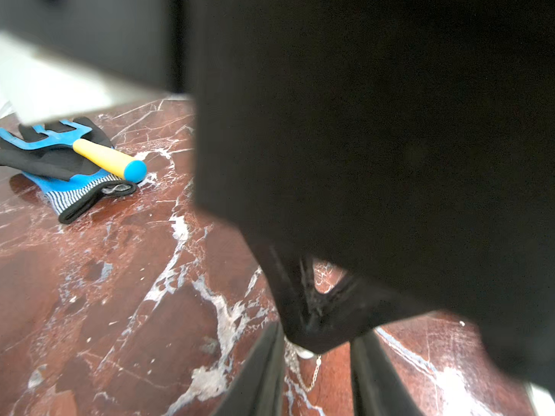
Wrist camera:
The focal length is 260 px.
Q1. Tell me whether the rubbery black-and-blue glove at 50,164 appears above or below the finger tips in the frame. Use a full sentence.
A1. The rubbery black-and-blue glove at 50,164 appears above the finger tips in the frame.

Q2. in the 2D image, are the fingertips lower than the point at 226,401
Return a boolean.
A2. False.

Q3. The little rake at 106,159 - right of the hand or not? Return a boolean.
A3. false

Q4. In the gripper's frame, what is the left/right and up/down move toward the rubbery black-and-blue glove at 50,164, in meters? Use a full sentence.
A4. To line the gripper up with the rubbery black-and-blue glove at 50,164 in its own frame, it should move 0.308 meters left and 0.026 meters down.

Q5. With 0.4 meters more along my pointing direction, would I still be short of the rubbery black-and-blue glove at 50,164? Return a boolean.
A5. false

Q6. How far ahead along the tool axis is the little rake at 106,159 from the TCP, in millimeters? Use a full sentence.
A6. The little rake at 106,159 lies ahead of the gripper tips, along the gripper axis, by 208 millimeters.

